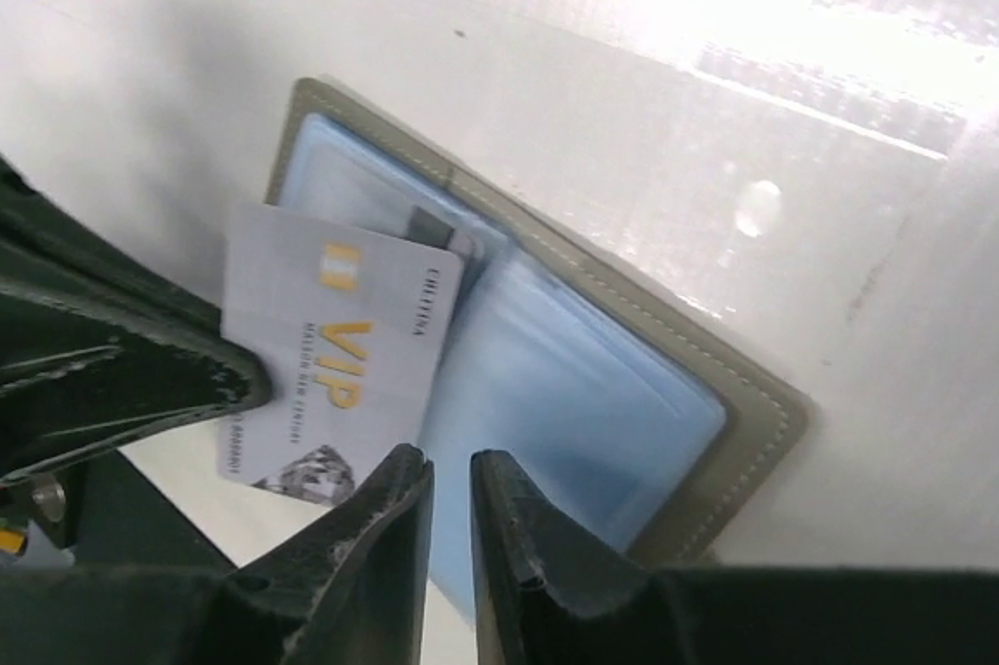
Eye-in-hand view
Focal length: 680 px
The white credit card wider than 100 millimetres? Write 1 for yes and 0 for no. 0
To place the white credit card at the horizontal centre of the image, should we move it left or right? right
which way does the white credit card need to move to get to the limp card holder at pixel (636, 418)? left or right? right
